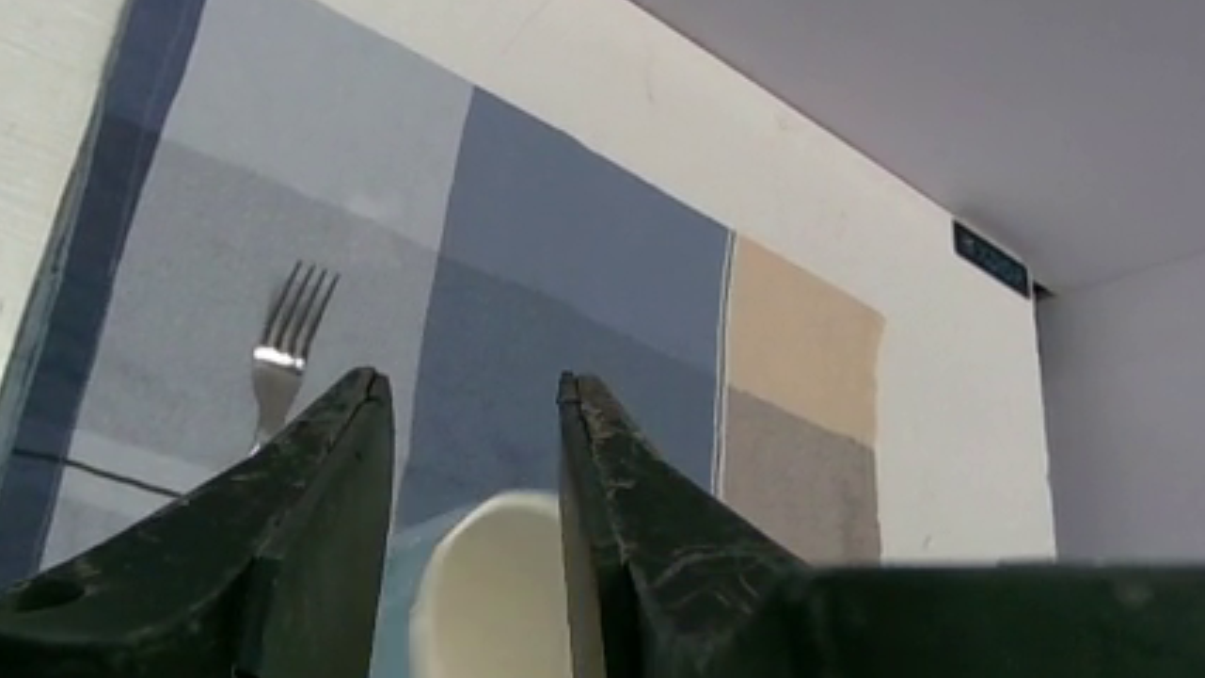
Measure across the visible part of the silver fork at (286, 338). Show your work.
Physical size ≈ 8.5 cm
Edges: (254, 431), (312, 266)
Apparent size = sqrt((312 - 254)^2 + (431 - 266)^2) = 175 px
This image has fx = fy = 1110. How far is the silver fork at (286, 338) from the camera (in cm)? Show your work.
Depth = focal length * physical size / apparent size = 1110 * 8.5 / 175 = 53.9 cm
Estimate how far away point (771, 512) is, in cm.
67.4
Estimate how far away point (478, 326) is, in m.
0.585
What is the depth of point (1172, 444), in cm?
87.8
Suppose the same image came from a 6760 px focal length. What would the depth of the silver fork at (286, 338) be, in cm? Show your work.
Depth = focal length * physical size / apparent size = 6760 * 8.5 / 175 = 328.3 cm
